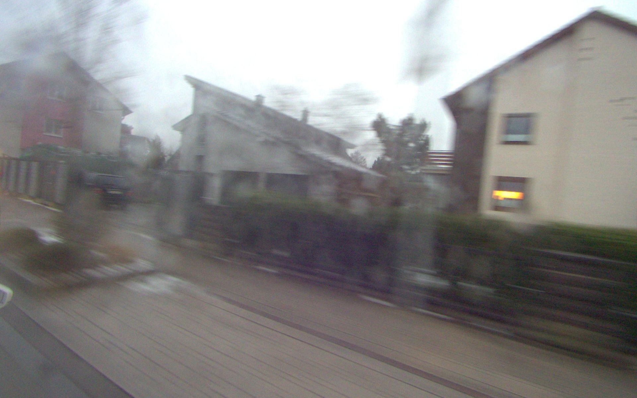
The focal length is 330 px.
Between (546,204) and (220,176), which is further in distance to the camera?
(220,176)

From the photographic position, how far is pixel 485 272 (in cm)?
471

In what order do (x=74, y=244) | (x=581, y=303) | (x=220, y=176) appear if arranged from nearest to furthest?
(x=581, y=303) < (x=74, y=244) < (x=220, y=176)

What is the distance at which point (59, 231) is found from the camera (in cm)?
557

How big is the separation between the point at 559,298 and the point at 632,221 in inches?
491

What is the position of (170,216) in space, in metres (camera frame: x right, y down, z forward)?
(-3.57, 0.20, 7.80)

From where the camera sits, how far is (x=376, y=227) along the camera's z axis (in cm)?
549

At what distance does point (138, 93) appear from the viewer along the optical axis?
539 cm

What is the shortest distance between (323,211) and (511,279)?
10.3ft

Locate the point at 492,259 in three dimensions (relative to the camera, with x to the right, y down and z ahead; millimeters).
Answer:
(2465, 707, 4679)

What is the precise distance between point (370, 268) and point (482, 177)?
1187 centimetres

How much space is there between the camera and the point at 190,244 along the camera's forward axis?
286 inches

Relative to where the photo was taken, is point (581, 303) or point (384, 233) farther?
point (384, 233)

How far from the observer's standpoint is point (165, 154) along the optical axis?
32464 millimetres

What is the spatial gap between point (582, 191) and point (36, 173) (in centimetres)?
2239

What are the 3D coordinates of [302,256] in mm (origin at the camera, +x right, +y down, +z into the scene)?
(-348, 905, 6371)

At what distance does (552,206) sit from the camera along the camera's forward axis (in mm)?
13910

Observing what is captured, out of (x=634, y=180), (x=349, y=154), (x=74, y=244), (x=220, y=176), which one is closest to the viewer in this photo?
(x=74, y=244)

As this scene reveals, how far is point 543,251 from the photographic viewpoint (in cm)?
428

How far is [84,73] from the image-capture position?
4.98 meters

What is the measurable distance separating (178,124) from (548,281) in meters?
29.8

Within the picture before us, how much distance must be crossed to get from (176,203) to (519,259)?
6.94 m

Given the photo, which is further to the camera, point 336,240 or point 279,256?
point 279,256
